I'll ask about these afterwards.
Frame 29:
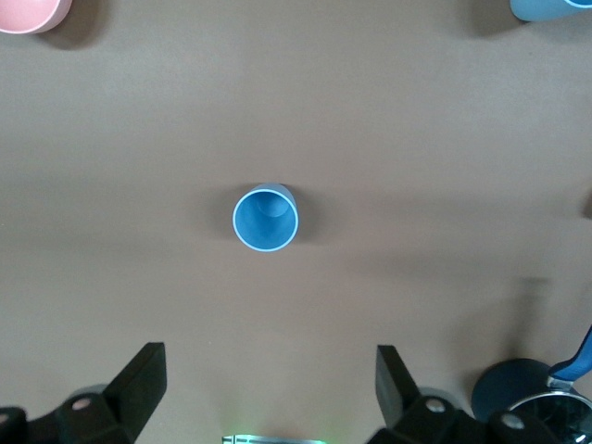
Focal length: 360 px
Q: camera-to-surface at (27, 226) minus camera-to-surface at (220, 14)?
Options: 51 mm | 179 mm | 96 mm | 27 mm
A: 96 mm
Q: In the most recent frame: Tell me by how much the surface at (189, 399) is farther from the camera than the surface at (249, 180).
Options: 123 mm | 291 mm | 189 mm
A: 123 mm
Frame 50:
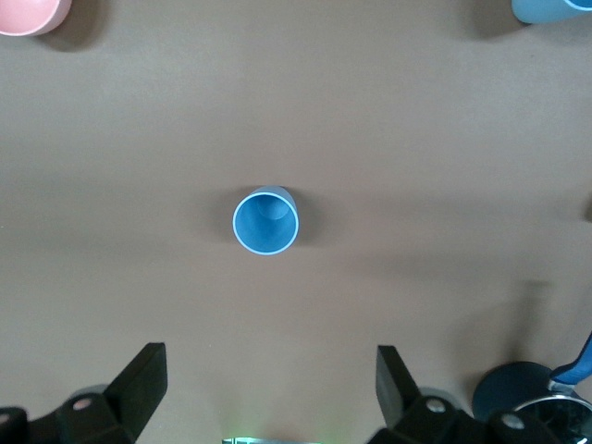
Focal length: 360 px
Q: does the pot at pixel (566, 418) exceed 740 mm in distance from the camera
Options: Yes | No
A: No
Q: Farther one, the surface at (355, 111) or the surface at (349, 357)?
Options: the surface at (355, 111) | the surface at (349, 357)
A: the surface at (349, 357)
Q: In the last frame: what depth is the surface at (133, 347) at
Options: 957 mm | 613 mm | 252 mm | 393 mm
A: 613 mm
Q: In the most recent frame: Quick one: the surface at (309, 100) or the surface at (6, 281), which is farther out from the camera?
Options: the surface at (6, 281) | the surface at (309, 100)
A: the surface at (6, 281)
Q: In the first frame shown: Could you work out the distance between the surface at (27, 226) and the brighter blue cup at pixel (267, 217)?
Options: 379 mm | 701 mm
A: 379 mm
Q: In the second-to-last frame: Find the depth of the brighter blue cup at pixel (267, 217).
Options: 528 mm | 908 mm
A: 528 mm
